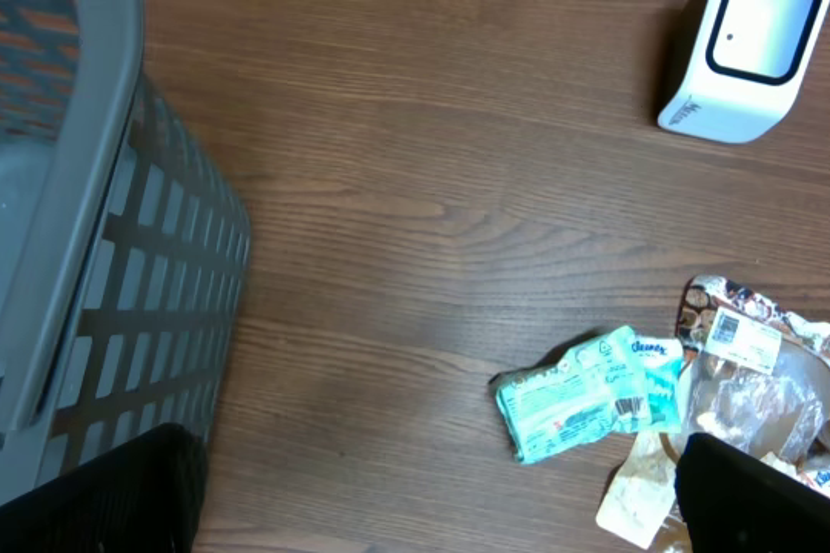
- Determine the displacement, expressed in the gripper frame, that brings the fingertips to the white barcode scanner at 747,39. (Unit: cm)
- Right: 23.6 centimeters, then up: 7.0 centimeters, then forward: 34.7 centimeters
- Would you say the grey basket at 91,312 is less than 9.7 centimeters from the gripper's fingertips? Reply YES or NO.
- NO
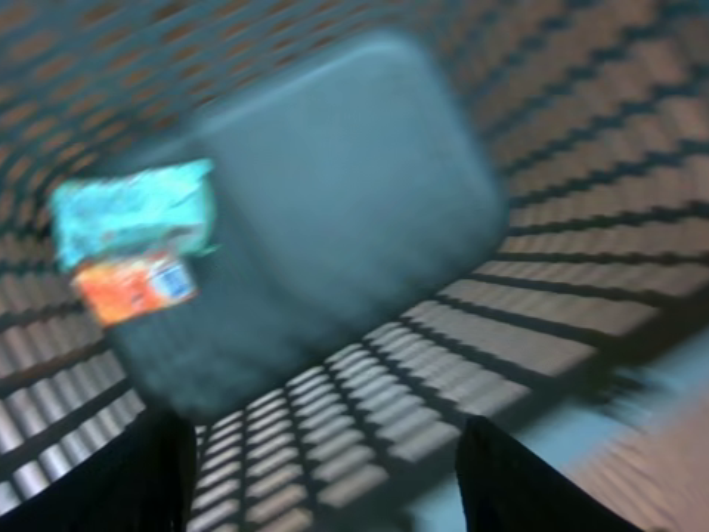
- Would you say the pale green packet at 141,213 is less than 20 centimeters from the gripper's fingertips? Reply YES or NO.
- NO
